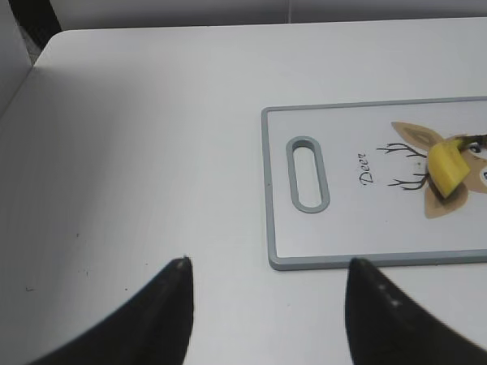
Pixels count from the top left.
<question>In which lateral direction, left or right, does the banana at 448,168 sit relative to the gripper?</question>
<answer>right</answer>
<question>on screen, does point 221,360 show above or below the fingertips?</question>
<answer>below</answer>
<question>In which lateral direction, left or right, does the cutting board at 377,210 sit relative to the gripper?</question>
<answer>right</answer>
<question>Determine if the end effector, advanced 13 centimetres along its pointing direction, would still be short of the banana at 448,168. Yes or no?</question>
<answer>yes</answer>
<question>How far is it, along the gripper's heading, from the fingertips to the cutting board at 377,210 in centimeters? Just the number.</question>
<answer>27.4</answer>
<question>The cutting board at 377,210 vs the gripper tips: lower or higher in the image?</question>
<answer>higher</answer>
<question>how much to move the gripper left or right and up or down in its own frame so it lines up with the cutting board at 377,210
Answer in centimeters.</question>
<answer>11.5 right and 9.9 down</answer>
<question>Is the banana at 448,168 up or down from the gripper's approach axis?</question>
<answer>down</answer>
